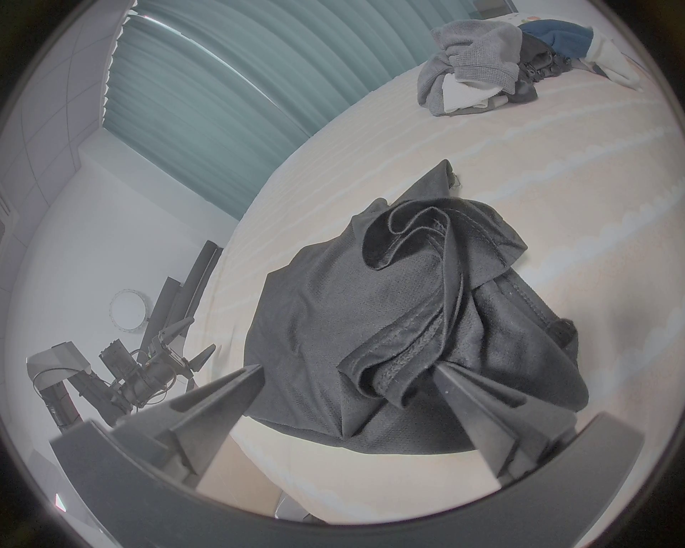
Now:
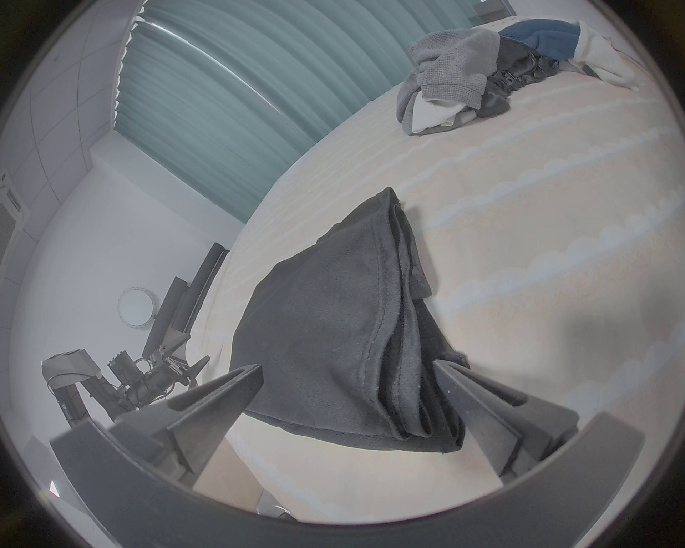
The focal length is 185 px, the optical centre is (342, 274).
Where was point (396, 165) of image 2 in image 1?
[432, 142]
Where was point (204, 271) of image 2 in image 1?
[198, 270]
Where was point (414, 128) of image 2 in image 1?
[446, 108]
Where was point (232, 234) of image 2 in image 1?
[227, 231]
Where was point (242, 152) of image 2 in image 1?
[236, 145]
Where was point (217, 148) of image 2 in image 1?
[209, 142]
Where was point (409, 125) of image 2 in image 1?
[438, 104]
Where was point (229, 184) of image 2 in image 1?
[223, 180]
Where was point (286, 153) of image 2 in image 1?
[282, 146]
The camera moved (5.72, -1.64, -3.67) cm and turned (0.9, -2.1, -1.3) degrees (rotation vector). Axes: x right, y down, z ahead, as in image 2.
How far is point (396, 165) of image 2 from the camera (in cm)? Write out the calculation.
In image 1: (432, 142)
Lens distortion: too large to triangulate
Depth by eye ≈ 24.1 cm
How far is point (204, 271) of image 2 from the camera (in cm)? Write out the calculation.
In image 1: (198, 270)
Lens distortion: too large to triangulate
Depth by eye ≈ 198.7 cm
